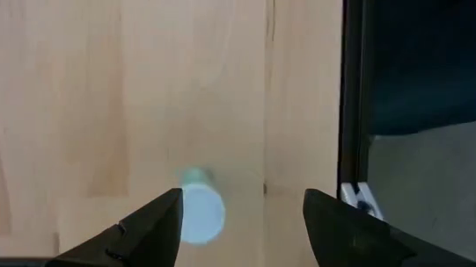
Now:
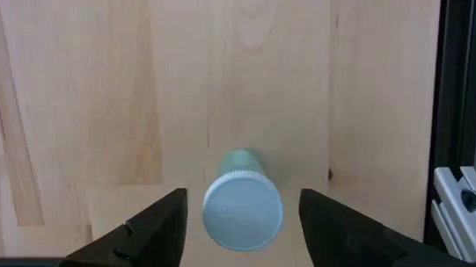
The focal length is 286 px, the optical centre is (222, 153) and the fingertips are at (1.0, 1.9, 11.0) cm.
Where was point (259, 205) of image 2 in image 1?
[208, 213]
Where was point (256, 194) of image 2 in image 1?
[208, 203]
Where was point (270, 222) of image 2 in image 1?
[215, 228]
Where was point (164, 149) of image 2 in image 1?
[131, 166]
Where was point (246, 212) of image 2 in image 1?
[200, 216]
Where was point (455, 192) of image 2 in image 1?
[354, 202]
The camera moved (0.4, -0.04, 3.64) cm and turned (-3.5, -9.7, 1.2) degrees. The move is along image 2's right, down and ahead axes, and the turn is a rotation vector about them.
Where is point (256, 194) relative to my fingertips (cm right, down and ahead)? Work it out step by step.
Same point in image 1: (208, 203)
Lens distortion: small
Without the rotation = (208, 203) rotated by (3.5, 9.7, -1.2) degrees = (257, 185)
Disparity in y = 185 - 194 = -9 px, too small to triangulate
Depth by eye ≈ 10.3 cm
Right of the camera = (x - centre x) · depth / focal length = (256 - 222) · 10.3 / 286 = 1.2 cm
Down from the camera = (y - centre y) · depth / focal length = (194 - 153) · 10.3 / 286 = 1.5 cm
Offset = (right, down, depth) - fingertips = (1.2, 1.5, 10.3) - (1.0, 1.9, 11.0) = (0.2, -0.4, -0.7) cm
If I closed now, would that point be between the fingertips? yes
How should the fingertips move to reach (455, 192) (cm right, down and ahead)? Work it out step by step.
Same point in image 1: (354, 202)
Lens distortion: small, but the point shifts too little to triangulate reliably
Depth by eye ≈ 14.8 cm
Right of the camera ≈ 12.2 cm
Down from the camera ≈ 2.1 cm
Offset = (right, down, depth) - fingertips = (12.2, 2.1, 14.8) - (1.0, 1.9, 11.0) = (11.2, 0.2, 3.8) cm
If I closed now, would that point be between the fingertips? no
